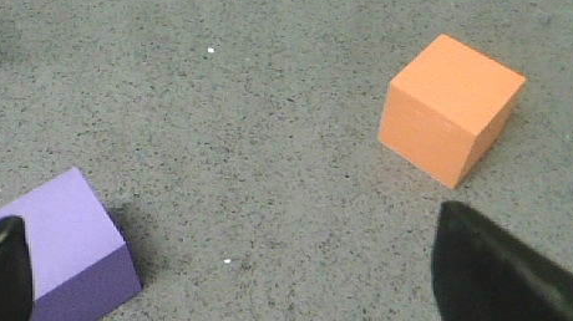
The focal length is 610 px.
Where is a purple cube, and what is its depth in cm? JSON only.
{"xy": [84, 270], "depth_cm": 30.9}
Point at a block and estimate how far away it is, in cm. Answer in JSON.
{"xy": [451, 98], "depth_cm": 37.1}
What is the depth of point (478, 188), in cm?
40.0
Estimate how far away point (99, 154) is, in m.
0.426
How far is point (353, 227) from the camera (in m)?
0.385
